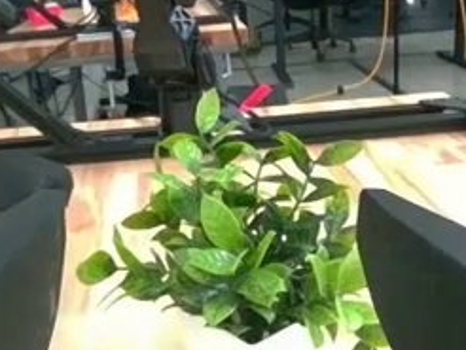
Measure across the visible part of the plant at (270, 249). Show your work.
True span ≈ 10.7 cm
Edges: (239, 337), (307, 150)
Span in pixels = √((307 − 239)² + (337 − 150)²) = 199 px
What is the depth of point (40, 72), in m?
1.75
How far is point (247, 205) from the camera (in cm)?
32.4
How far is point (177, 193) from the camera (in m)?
0.32
